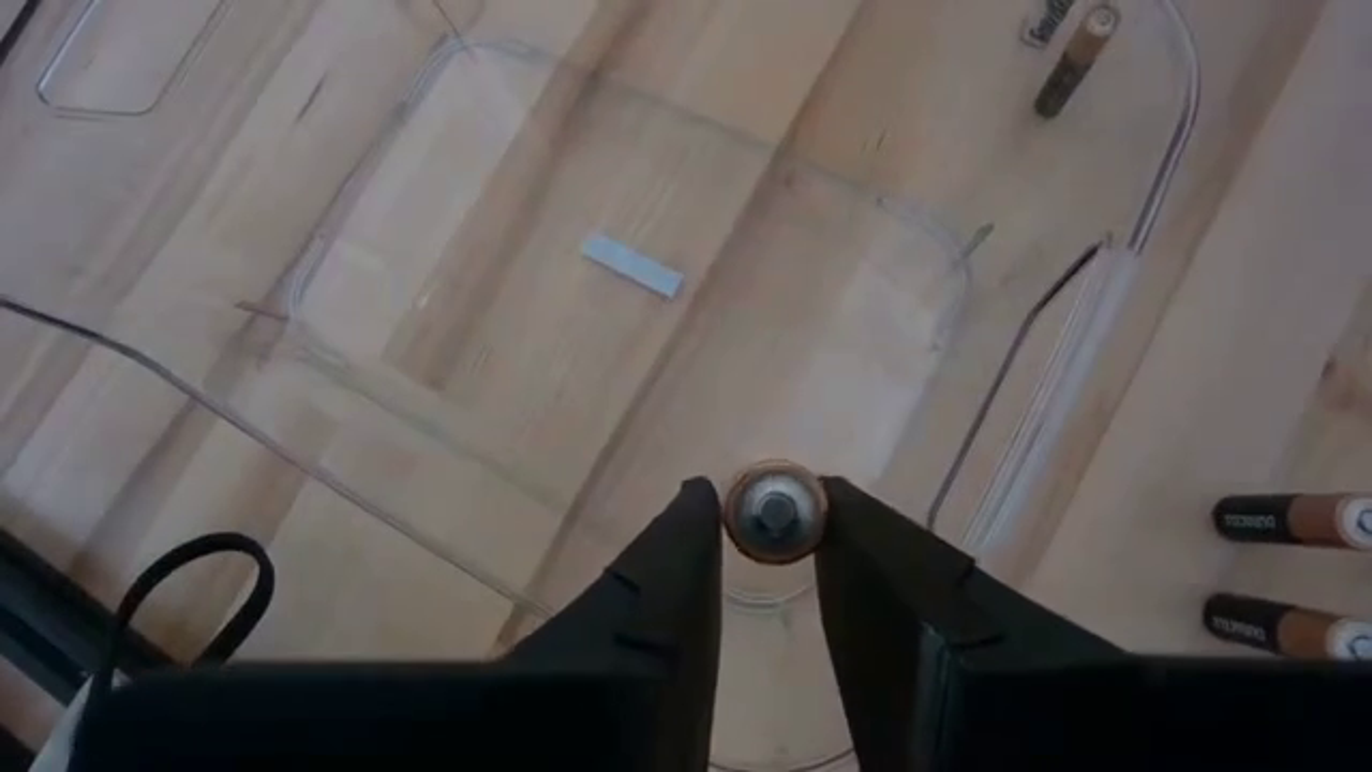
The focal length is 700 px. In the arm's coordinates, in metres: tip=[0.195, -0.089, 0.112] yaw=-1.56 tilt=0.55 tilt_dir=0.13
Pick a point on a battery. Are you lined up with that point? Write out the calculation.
Battery: pixel (774, 511)
Going straight down, the gripper lands at: (755, 513)
Gap right in the picture ~ 0.003 m
Gap up in the picture ~ 0.000 m
Picture right, in the arm's axes = (cos(yaw), sin(yaw)) = (cos(-1.56), sin(-1.56)) = (0.011, -1.000)
Picture up, in the arm's axes = (-sin(yaw), cos(yaw)) = (1.000, 0.011)
Move = gap right * picture right + gap up * picture up = 0.003 * (0.011, -1.000) + 0.000 * (1.000, 0.011) = (0.000, -0.003) m
New position = tip + move = (0.195, -0.089) + (0.000, -0.003) = (0.195, -0.092) m
Distance to move = sqrt(0.000**2 + (-0.003)**2) = 0.003 m
Lined up (within 0.02 m)? 0.003 < 0.02, so yes
